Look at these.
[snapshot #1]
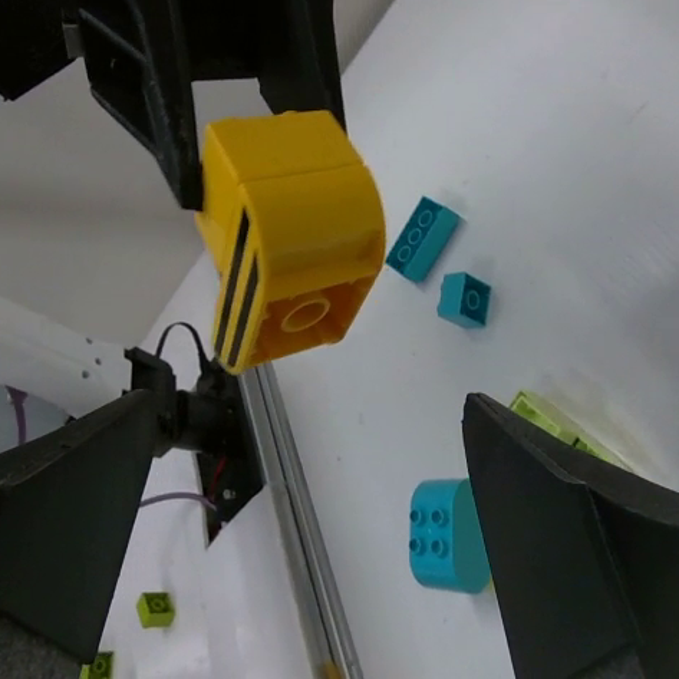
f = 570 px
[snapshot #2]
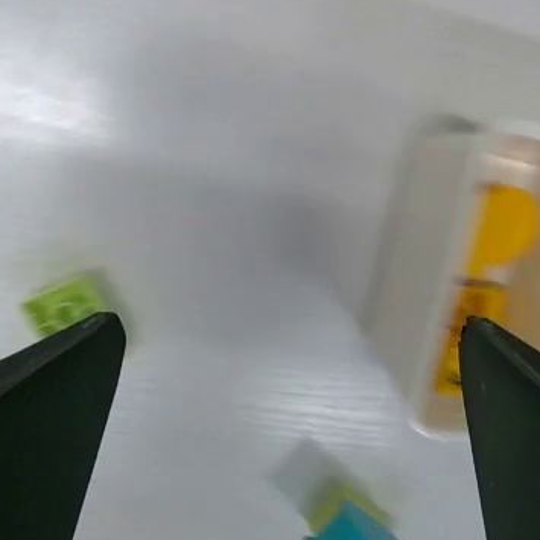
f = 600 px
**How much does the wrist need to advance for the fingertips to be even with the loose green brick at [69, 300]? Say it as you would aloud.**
Eight centimetres

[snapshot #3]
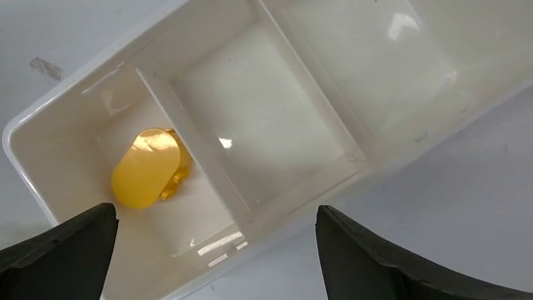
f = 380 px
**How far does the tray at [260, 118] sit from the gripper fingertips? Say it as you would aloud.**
Sixteen centimetres

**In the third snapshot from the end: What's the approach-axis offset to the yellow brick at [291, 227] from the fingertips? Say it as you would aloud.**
One centimetre

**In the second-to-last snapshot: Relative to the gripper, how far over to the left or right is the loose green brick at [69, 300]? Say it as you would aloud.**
Left: ten centimetres

